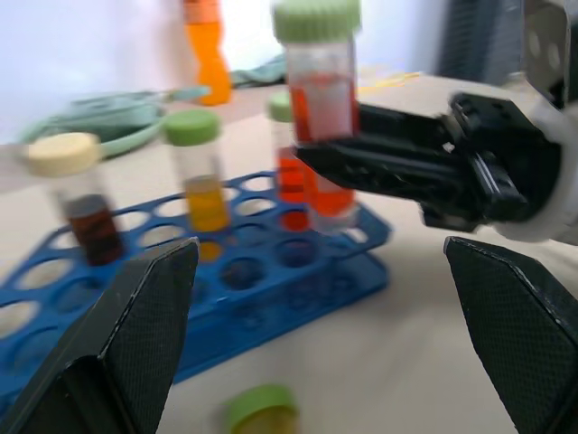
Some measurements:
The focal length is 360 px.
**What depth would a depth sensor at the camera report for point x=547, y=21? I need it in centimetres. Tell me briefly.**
It's about 13.3 cm away.

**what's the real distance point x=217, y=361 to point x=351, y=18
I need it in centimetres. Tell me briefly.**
Best guess: 18.4 cm.

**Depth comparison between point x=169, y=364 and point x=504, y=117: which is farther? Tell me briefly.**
Looks like point x=504, y=117.

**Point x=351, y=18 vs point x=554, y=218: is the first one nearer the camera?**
Yes

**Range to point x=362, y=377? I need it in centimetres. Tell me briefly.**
It's about 19.6 cm away.

